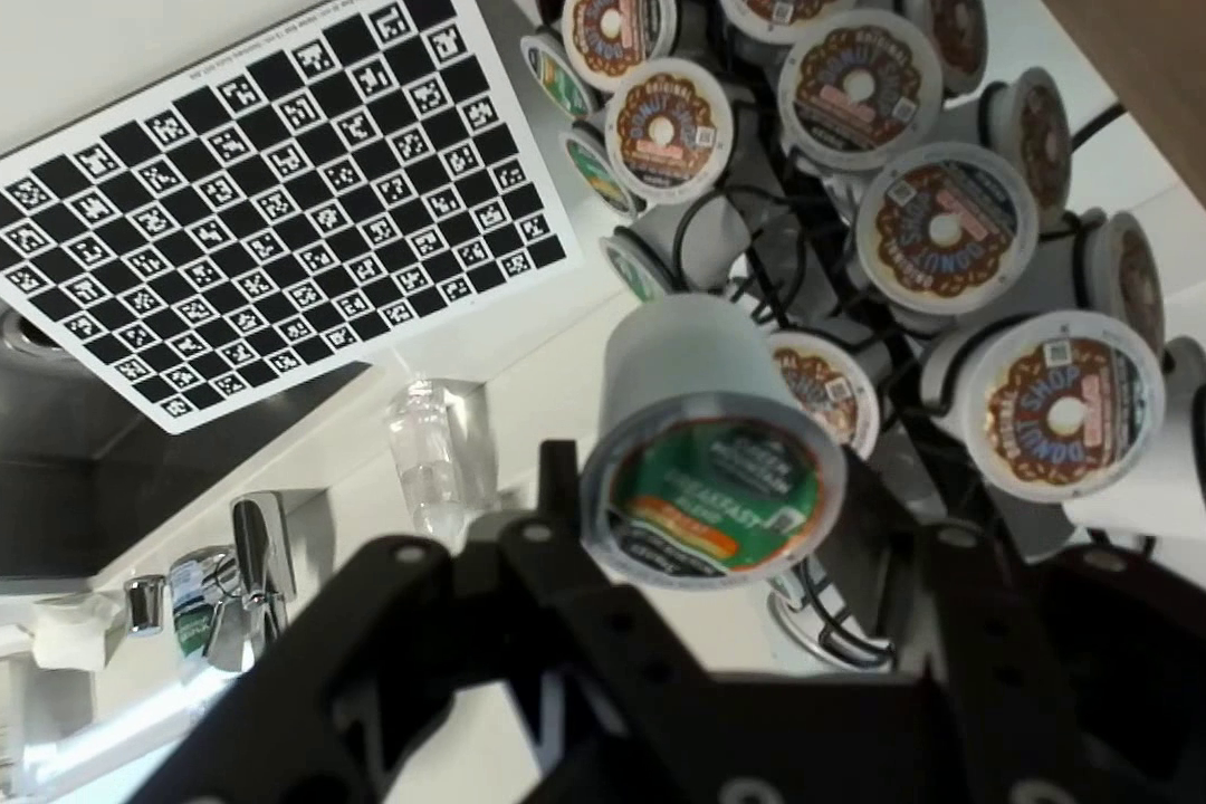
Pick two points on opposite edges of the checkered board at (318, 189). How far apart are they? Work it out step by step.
Physical size ~ 28.8 cm
Opposite edges: (32, 314), (516, 104)
Size in the image = sqrt((516 - 32)**2 + (314 - 104)**2) = 528 px
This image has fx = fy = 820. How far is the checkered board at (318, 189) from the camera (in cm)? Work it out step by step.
Depth = focal length * physical size / size in the image = 820 * 28.8 / 528 = 44.7 cm
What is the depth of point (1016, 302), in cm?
23.9
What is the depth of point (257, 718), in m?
0.086
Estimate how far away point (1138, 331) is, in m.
0.229
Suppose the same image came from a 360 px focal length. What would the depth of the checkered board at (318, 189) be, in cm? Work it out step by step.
Depth = focal length * physical size / size in the image = 360 * 28.8 / 528 = 19.6 cm
